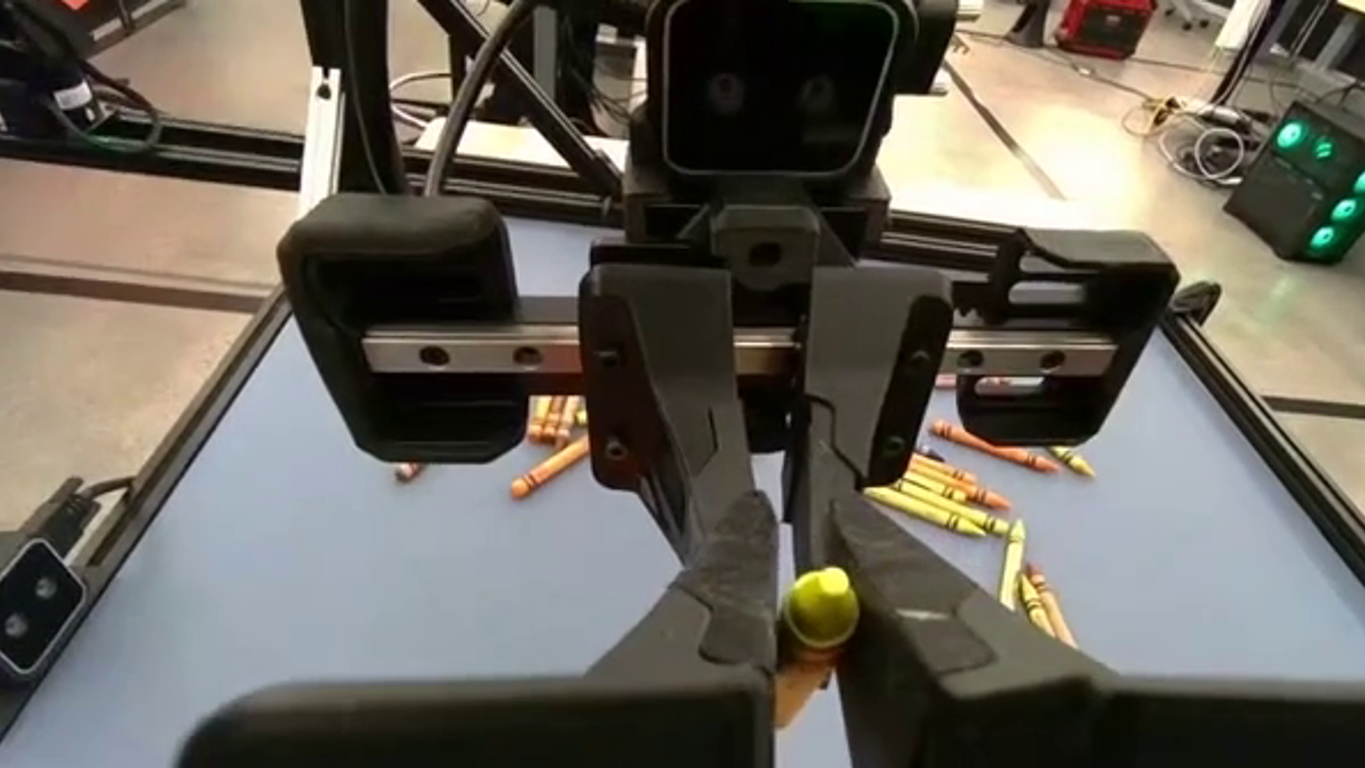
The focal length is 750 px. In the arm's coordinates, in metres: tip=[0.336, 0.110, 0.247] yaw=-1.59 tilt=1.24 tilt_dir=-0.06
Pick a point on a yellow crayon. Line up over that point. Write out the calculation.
Yellow crayon: at (970, 527)
Spot straight below the gripper: below the image
Offset right in the image: about 0.170 m
Offset up in the image: about 0.235 m
Image right, in the arm's axes = (cos(yaw), sin(yaw)) = (cos(-1.59), sin(-1.59)) = (-0.019, -1.000)
Image up, in the arm's axes = (-sin(yaw), cos(yaw)) = (1.000, -0.019)
Move = offset right * image right + offset up * image up = 0.170 * (-0.019, -1.000) + 0.235 * (1.000, -0.019) = (0.232, -0.174) m
Target = tip + move = (0.336, 0.110) + (0.232, -0.174) = (0.568, -0.064) m
Length of the move = sqrt(0.232^2 + (-0.174)^2) = 0.290 m
Lined up before the move (within 0.02 m)? 0.290 >= 0.02, so no
